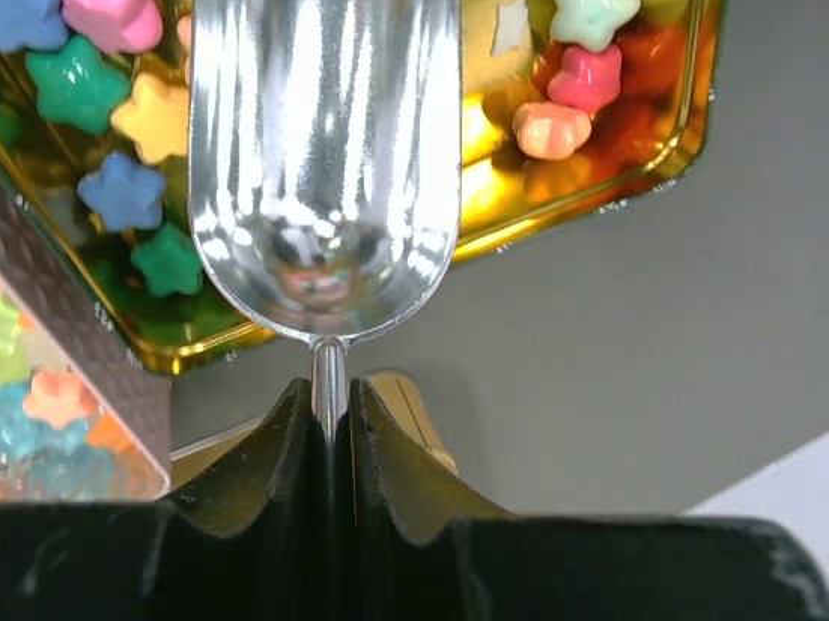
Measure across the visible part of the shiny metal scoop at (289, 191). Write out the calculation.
Real size: about 4.9 cm
Endpoints: (190, 190), (459, 194)
Size in pixels = sqrt((459 - 190)^2 + (194 - 190)^2) = 269 px
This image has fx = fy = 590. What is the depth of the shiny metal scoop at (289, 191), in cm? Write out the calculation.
Depth = focal length * real size / size in pixels = 590 * 4.9 / 269 = 10.7 cm
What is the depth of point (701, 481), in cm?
42.6
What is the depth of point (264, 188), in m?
0.104
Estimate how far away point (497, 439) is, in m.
0.324
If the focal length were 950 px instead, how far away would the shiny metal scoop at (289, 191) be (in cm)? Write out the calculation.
Depth = focal length * real size / size in pixels = 950 * 4.9 / 269 = 17.3 cm
